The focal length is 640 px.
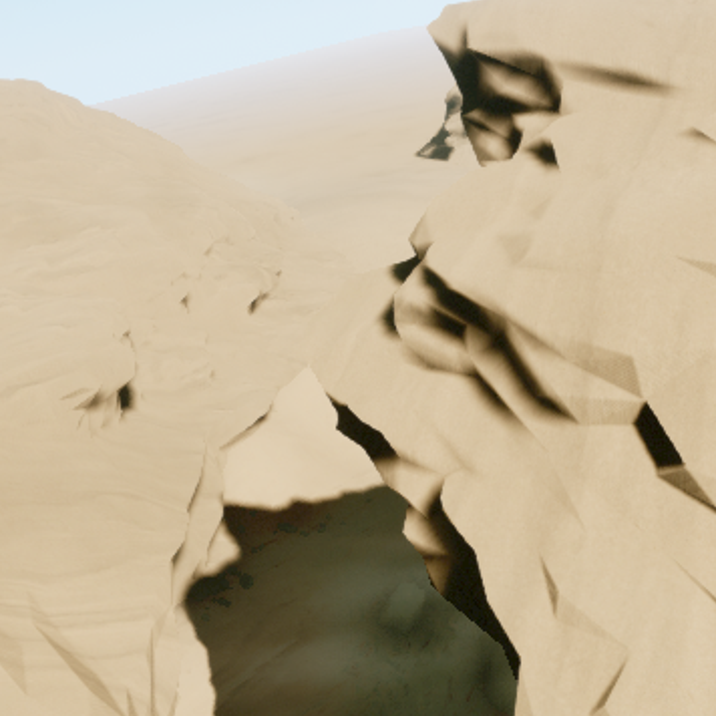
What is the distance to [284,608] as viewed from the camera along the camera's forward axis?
24280 millimetres

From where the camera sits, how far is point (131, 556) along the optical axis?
18904 millimetres

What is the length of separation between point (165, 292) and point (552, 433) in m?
28.0

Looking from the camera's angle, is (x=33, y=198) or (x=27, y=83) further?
(x=27, y=83)

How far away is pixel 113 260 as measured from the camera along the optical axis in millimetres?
29241

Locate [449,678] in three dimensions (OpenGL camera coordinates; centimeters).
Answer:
(290, -966, -2103)

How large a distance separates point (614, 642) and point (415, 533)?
7.61 ft

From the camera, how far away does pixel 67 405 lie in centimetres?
2121

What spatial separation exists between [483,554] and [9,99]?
39.5 meters

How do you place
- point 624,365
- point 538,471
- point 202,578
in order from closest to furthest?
point 624,365 → point 538,471 → point 202,578

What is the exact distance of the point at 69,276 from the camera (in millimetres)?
27676

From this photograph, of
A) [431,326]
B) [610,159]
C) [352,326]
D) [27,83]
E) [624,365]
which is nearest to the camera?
[624,365]

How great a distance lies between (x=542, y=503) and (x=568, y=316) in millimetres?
1569

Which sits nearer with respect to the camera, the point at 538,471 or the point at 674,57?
the point at 538,471

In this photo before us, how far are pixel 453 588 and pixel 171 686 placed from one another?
44.5ft

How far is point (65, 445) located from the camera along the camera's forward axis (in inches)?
814

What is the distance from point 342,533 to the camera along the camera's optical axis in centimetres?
2897

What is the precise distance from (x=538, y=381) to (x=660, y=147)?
2.70 metres

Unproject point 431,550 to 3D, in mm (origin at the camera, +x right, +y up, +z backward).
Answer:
(716, -1766, -6326)

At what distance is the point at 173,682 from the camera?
678 inches

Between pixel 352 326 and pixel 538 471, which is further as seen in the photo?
pixel 352 326

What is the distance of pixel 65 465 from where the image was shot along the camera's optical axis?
65.5ft

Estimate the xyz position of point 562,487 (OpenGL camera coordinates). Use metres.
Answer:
(1.69, -1.03, -5.34)
